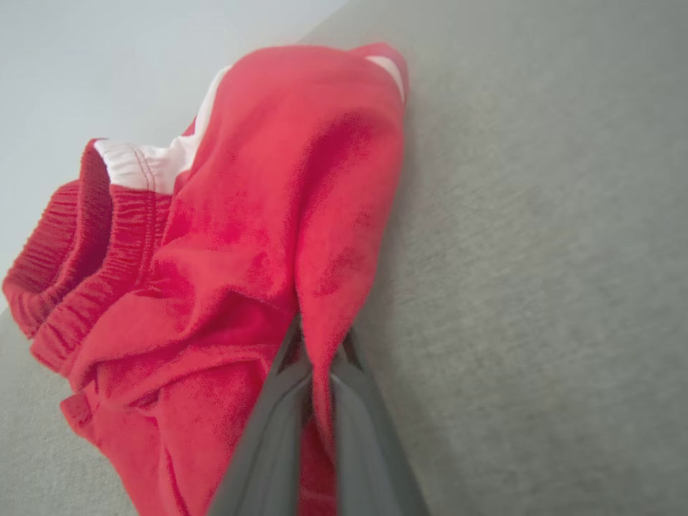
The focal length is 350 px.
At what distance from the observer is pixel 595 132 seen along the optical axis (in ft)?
0.345

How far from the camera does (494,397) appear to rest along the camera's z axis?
0.084 m

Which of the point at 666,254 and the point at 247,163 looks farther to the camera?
the point at 247,163

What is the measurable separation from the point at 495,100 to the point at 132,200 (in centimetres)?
14.5

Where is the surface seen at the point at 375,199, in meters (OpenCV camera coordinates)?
(0.009, -0.017, 0.105)

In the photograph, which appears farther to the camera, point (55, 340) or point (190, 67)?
point (190, 67)

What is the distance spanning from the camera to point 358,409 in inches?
2.59

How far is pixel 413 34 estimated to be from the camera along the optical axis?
0.608ft

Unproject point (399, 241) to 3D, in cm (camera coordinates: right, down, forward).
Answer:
(1.8, -0.5, 12.0)

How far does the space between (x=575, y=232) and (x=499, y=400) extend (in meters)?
0.047

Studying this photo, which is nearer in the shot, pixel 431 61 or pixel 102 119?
pixel 431 61

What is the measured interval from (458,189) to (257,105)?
6.8 cm

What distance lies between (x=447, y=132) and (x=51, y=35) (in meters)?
0.515

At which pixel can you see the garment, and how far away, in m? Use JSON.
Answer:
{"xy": [258, 216], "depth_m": 0.109}

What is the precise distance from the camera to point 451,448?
0.272 ft

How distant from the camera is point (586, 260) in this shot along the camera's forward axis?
90mm

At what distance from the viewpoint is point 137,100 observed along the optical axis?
1.537ft

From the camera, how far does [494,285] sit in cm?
9.7
